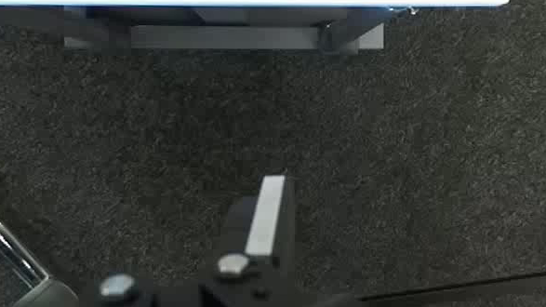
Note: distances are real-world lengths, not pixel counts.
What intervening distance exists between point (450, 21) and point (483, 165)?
324 millimetres

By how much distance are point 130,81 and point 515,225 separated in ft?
2.936

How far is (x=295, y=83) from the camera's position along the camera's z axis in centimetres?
135.7

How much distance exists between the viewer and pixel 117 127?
1372 millimetres

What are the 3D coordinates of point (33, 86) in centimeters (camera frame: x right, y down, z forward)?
(-48.9, -14.1, 136.8)

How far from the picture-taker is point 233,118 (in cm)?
136.6

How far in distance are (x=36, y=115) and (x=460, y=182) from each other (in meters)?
0.913

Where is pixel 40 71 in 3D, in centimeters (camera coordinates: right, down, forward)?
(-47.5, -17.2, 136.4)

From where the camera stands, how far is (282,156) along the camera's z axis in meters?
1.373

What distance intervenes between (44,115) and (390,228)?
76.9 centimetres

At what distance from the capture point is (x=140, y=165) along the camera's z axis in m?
1.379

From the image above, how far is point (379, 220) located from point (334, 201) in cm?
11.0

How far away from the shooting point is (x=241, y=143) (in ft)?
4.498

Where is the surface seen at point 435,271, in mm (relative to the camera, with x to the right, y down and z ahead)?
(362, 261, 1397)

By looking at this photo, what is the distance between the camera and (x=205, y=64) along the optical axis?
1355 mm

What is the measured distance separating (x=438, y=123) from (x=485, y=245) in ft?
0.964

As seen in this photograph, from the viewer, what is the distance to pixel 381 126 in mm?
1366

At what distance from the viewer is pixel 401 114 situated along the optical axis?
1364mm
